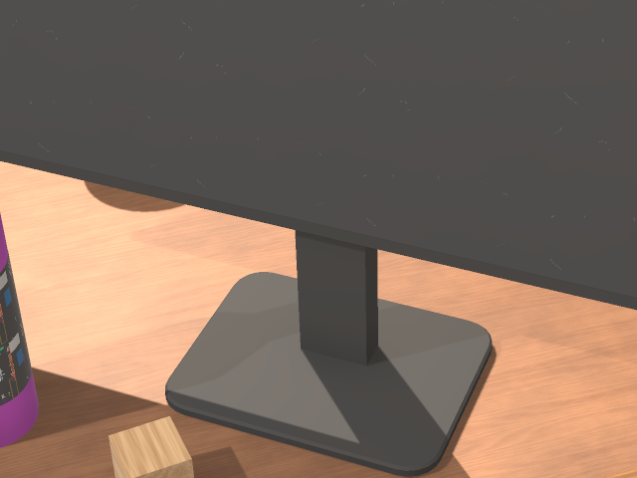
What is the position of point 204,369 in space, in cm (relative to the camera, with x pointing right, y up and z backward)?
(-8.7, -10.0, -115.5)

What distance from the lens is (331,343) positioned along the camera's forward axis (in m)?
1.153

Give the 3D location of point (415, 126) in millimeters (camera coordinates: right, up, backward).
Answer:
(64, 73, -987)

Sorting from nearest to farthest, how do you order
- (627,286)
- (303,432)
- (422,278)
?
(627,286), (303,432), (422,278)

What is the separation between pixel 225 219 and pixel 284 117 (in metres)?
0.307

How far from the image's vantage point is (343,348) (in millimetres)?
1151

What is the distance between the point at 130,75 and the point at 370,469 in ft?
1.080

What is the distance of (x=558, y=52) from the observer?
35.87 inches

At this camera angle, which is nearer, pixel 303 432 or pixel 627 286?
pixel 627 286

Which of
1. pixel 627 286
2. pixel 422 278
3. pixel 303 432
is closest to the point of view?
pixel 627 286

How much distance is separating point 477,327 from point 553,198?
0.230 metres

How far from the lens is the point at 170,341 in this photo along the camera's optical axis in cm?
119.7

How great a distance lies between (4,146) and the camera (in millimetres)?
1151

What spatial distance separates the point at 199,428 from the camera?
1.120 m

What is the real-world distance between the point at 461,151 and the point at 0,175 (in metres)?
0.553

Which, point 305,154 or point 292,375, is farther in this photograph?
point 292,375

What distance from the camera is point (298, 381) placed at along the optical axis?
1142 millimetres

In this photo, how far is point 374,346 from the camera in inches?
45.77

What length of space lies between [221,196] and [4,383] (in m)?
0.206

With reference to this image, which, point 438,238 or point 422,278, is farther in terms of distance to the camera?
point 422,278

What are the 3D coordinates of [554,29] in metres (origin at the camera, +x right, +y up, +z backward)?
(0.142, 0.126, -0.903)

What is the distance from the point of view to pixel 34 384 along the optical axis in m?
1.127

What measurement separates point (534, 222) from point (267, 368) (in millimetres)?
266
